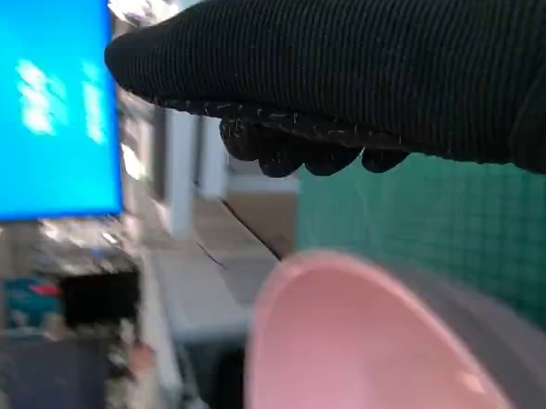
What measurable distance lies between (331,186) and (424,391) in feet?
0.606

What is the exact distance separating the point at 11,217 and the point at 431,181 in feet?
2.119

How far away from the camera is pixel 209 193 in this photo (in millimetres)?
688

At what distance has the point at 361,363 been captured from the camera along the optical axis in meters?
0.205

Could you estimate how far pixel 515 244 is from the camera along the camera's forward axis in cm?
17.5

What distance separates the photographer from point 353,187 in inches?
11.74

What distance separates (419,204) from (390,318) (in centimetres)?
8.5

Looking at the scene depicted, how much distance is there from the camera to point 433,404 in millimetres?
178

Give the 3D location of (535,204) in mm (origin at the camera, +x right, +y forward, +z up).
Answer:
(119, 166, 0)

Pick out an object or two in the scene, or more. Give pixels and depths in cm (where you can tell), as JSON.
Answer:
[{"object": "glove", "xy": [374, 72]}, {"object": "bowl", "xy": [384, 360], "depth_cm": 19.5}]

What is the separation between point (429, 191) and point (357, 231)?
0.269ft

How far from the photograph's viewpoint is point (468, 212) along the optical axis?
200 millimetres

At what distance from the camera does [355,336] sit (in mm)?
200

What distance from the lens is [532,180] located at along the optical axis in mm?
166

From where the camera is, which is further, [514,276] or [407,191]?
[407,191]

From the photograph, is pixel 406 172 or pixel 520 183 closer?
pixel 520 183

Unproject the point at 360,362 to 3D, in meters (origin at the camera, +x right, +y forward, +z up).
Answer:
(0.049, 0.206, -0.088)
